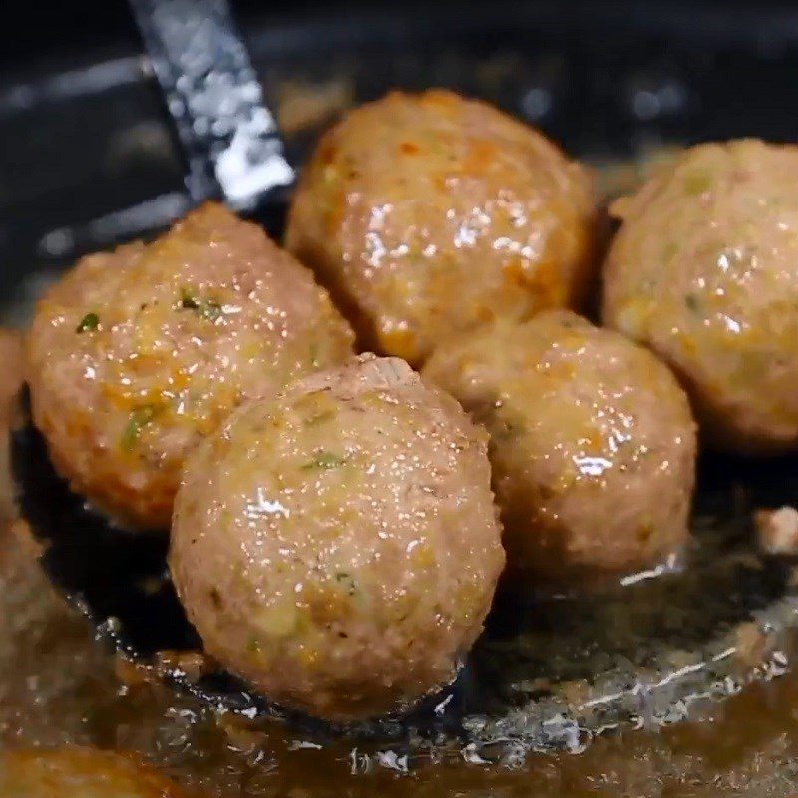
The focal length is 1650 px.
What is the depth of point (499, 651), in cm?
21.0
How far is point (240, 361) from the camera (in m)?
0.205
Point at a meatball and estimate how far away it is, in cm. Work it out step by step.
Position in the image: (340, 541)
Edges: (295, 708), (391, 358)
Apparent span = √((391 - 295)² + (708 - 358)²) = 363 px
Physical span ≈ 4.1 cm
Distance from the camera = focal length · physical span / apparent span = 1650 · 4.1 / 363 = 18.6 cm
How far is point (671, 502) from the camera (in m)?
0.210
